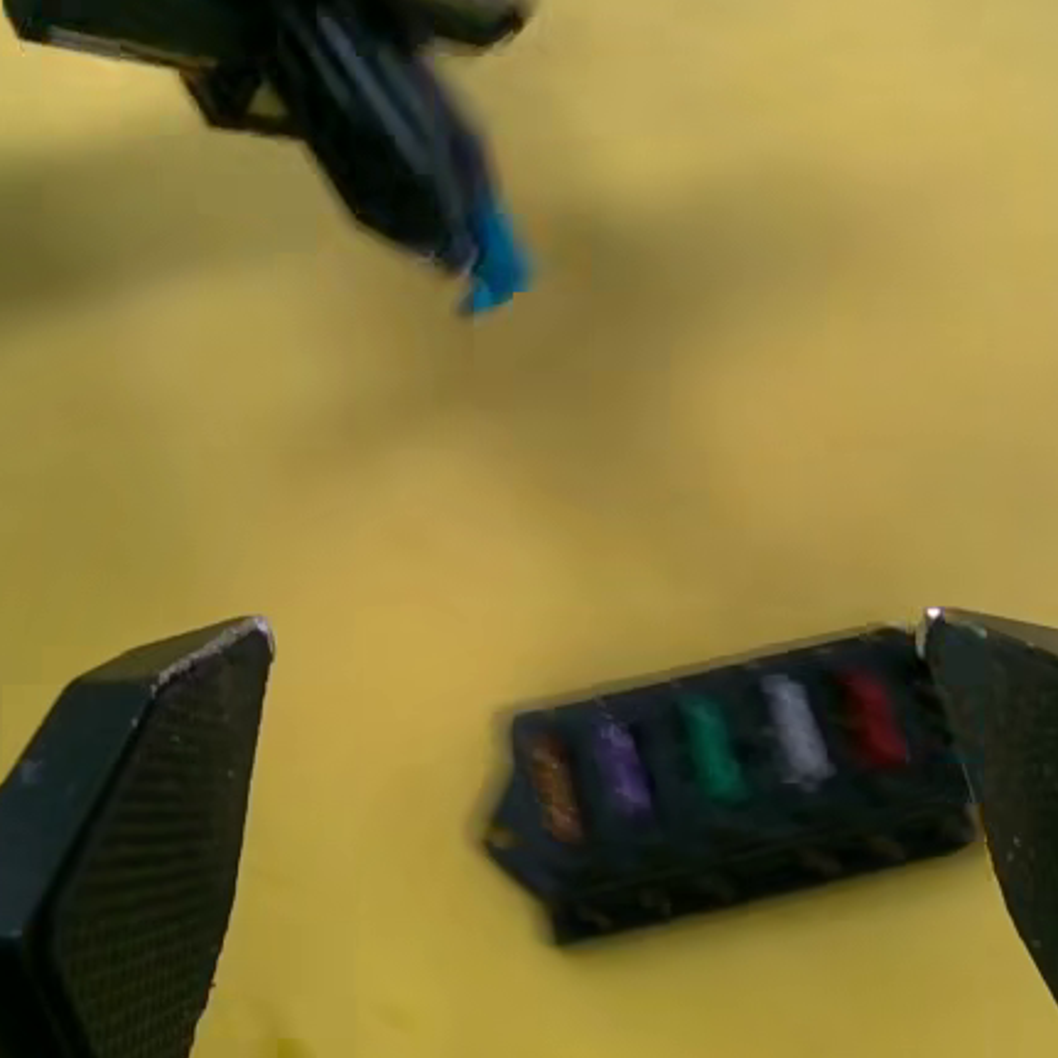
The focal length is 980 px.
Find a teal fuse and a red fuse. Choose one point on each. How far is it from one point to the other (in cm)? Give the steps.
Teal fuse: pixel (718, 764), depth ≈ 18.4 cm
Red fuse: pixel (882, 740), depth ≈ 18.4 cm
Gap across the image ≈ 3.2 cm
Depth gap = 18.4 - 18.4 = 0.0 cm
Total distance = √(gap across the image² + depth gap²) = √(3.2² + 0.0²) = 3.2 cm
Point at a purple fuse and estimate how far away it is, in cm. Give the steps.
Pixel: (614, 745)
Edge pixels: (605, 719), (638, 817)
Size in the image = √((638 - 605)² + (817 - 719)²) = 103 px
Physical size ≈ 1.9 cm
Depth = focal length × physical size / size in the image = 980 × 1.9 / 103 = 18.1 cm
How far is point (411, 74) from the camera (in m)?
0.204
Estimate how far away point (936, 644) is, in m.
0.104
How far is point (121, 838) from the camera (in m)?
0.067
